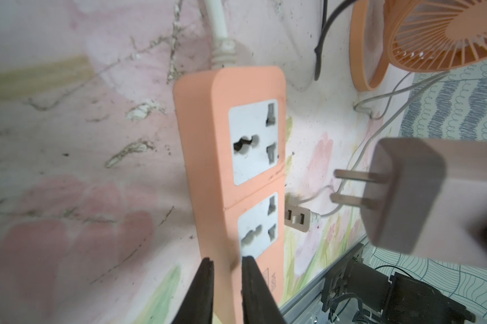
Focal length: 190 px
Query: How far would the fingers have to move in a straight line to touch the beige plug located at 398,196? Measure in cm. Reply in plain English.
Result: From the fingertips, the distance to the beige plug located at 398,196 comes to 7.8 centimeters.
